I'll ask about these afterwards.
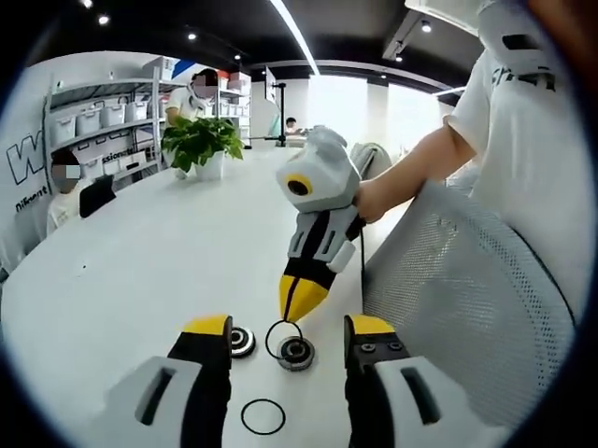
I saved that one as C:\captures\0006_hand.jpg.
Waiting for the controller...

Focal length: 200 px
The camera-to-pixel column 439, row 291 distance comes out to 6.5 inches.
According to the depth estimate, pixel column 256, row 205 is 22.1 inches from the camera.
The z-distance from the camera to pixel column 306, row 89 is 181.2 inches.
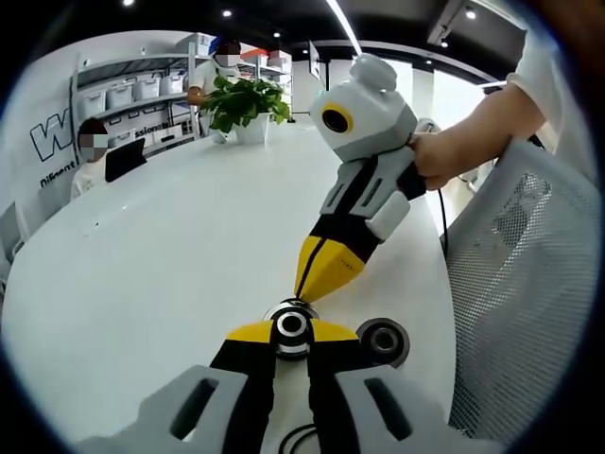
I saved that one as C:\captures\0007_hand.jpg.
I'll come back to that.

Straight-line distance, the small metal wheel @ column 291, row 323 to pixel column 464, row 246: 8.7 inches.
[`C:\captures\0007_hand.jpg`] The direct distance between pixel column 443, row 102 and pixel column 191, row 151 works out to 230.6 inches.
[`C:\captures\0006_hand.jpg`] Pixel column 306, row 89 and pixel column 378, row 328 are 236.8 inches apart.
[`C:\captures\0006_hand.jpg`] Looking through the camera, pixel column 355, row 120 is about 185.1 inches away.
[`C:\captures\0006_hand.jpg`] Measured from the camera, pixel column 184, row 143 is 26.0 inches away.
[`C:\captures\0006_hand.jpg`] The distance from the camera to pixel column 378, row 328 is 3.4 inches.
